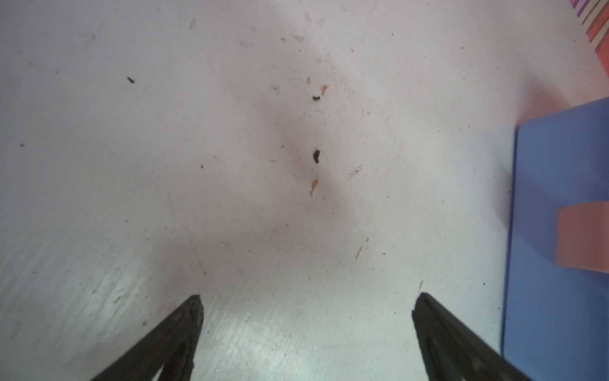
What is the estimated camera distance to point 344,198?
0.151m

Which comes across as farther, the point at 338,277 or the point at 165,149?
the point at 338,277

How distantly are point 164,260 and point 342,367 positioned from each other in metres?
0.129

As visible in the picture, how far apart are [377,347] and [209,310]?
0.397 ft

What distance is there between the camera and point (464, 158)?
20.8 cm

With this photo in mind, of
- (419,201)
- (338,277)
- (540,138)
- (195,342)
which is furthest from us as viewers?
(540,138)

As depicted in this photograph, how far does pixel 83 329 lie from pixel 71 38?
0.405 ft

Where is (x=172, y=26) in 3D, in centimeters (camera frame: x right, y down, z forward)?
(-7.2, -8.1, 11.5)

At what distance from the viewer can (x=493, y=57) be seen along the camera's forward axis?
238 mm

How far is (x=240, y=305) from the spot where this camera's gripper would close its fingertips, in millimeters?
47

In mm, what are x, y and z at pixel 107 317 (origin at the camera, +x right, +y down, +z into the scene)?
(-92, 56, 98)

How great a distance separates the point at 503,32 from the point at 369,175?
0.261 metres

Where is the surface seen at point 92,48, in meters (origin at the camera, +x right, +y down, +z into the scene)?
(-0.102, -0.061, 0.101)

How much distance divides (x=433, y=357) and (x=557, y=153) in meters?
0.254

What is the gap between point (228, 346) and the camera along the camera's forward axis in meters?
0.117

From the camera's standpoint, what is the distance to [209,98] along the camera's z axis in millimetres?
120

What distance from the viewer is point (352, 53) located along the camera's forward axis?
16.1 cm

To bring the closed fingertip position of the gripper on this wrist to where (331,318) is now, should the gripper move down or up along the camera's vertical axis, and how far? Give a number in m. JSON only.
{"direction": "down", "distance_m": 0.031}

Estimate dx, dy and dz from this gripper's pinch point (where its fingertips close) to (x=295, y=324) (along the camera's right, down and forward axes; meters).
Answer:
(-0.006, 0.029, 0.038)

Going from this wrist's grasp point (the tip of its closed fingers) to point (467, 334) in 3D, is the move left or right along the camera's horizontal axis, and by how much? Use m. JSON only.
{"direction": "right", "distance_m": 0.053}

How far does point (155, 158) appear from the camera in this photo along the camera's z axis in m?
0.108

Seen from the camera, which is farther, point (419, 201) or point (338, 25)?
point (419, 201)

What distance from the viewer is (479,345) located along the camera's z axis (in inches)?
2.59

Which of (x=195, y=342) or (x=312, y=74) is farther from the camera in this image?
(x=312, y=74)

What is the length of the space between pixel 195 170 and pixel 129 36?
0.070m

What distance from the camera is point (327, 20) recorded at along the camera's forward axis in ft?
0.504

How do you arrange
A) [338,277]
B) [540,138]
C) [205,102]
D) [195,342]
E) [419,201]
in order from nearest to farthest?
[195,342] < [205,102] < [338,277] < [419,201] < [540,138]
